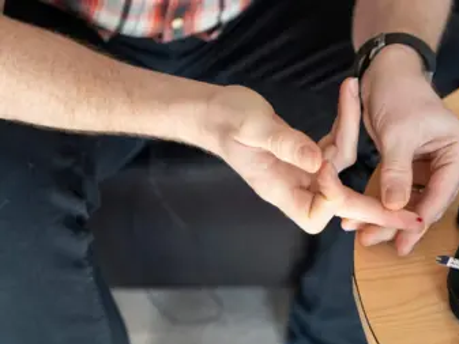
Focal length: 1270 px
Query: Which is closer to the camera if you compare the black wristwatch and pixel (134, 242)? Reply in plain English.
Result: The nearer to the camera, of the black wristwatch and pixel (134, 242), is the black wristwatch.
Query: Which is more close to camera, pixel (319, 205) or pixel (191, 205)? Reply in plain English.
Result: From the camera's viewpoint, the closer of pixel (319, 205) and pixel (191, 205) is pixel (319, 205).
Query: From the camera, how far is pixel (398, 173)? Round it. Reply in plain English.
Result: The range from the camera to pixel (398, 173) is 36 inches.
Query: How far apart, point to point, are pixel (398, 173) and the black wristwatch @ (394, 40)? Round it. Reply in plain English.
Result: In the real scene, pixel (398, 173) and the black wristwatch @ (394, 40) are separated by 6 inches, point to point.
Query: Not the pixel distance, the real one: how far is pixel (319, 205) from pixel (191, 205)? Round it. Reply in plain English.
Result: The distance from pixel (319, 205) to pixel (191, 205) is 12 inches.
